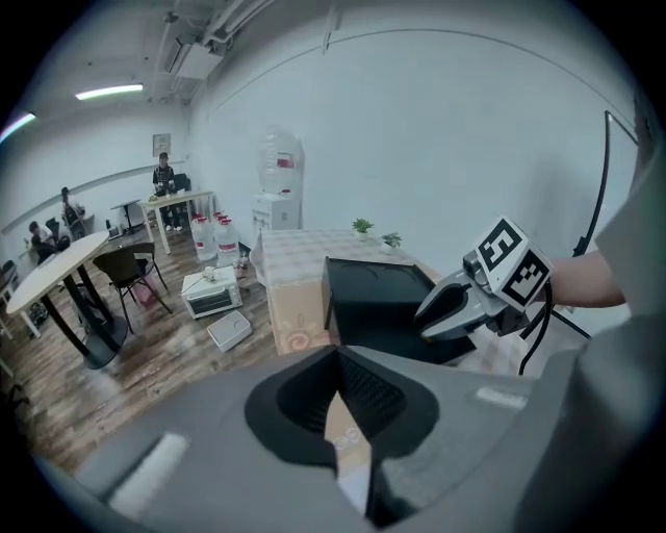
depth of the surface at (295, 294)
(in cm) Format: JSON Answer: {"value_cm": 34.8}
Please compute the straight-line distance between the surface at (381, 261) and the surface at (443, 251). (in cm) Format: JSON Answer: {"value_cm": 47.5}
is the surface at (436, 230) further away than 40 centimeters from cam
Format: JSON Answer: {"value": true}
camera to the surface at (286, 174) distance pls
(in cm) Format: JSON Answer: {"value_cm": 103.3}
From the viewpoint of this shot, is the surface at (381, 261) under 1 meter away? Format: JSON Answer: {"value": true}
